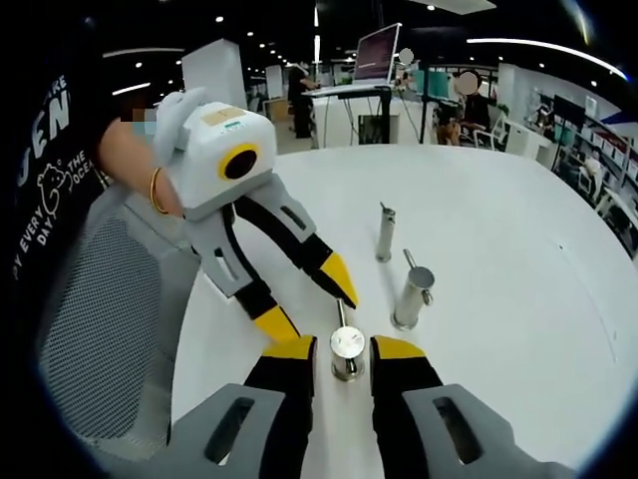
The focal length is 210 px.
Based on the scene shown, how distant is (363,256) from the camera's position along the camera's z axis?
23.7 centimetres

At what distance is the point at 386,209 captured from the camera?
0.634ft

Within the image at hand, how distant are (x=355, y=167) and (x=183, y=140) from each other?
37.3 cm

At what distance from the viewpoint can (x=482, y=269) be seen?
0.205 meters

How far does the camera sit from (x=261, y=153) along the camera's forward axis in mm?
116

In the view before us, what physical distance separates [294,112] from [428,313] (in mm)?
3717

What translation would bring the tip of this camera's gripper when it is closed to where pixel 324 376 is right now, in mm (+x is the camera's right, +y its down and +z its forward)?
(-10, 43, 18)

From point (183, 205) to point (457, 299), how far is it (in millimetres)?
245

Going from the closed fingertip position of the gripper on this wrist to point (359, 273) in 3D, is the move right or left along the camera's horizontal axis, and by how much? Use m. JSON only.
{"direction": "right", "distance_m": 0.025}

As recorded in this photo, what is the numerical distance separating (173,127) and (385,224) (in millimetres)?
188

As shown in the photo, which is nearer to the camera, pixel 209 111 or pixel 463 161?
pixel 209 111

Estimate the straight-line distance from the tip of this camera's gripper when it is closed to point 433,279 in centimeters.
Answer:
7.4

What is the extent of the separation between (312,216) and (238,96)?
4.502m

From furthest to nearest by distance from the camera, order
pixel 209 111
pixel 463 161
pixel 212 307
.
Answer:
pixel 463 161
pixel 212 307
pixel 209 111

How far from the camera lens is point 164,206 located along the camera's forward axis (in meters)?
0.150

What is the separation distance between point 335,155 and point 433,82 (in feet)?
5.012

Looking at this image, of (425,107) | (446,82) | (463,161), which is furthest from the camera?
(425,107)

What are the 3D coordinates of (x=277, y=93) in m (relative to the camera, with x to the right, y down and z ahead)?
(-1.281, -3.558, 3.957)

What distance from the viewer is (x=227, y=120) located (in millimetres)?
92

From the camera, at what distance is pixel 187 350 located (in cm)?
15.5

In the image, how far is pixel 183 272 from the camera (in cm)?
26.0

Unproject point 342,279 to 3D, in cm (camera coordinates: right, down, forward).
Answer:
(0.8, 2.8, 16.4)

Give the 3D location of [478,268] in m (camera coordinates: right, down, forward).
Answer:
(0.173, 0.030, 0.207)

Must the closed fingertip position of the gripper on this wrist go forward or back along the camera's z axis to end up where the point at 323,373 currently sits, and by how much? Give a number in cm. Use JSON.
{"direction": "forward", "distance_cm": 2.0}

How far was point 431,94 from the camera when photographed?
4.175ft

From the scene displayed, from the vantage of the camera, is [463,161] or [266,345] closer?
[266,345]

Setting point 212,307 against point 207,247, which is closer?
point 207,247
